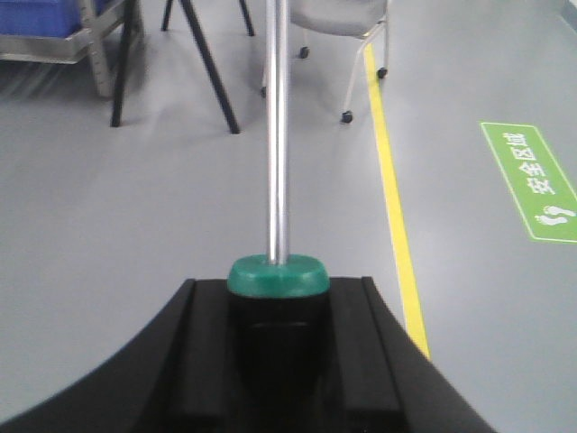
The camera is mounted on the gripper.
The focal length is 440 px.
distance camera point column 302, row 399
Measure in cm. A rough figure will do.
10 cm

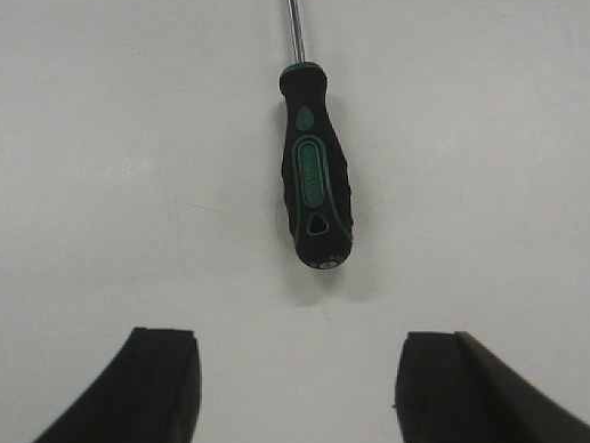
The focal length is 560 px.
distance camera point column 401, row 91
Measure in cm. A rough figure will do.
30 cm

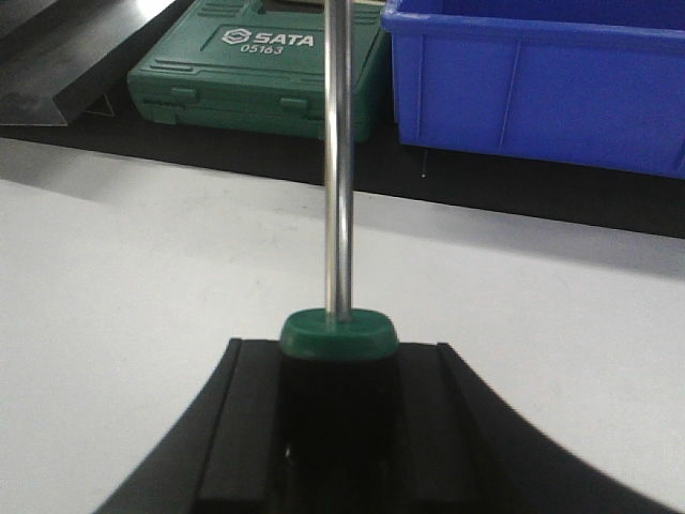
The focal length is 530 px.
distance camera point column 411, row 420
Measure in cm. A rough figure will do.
9 cm

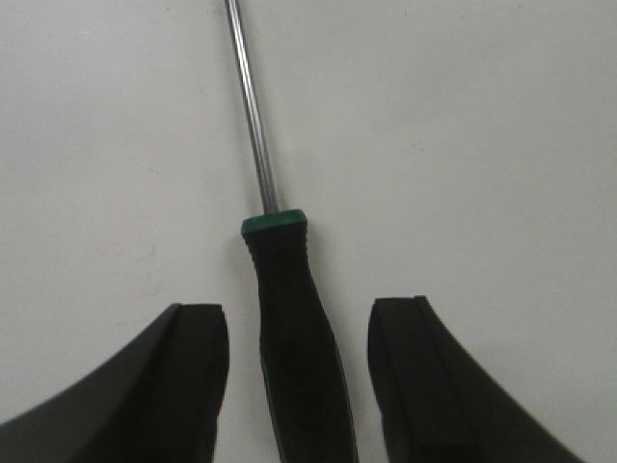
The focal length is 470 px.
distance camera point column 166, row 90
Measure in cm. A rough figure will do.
20 cm

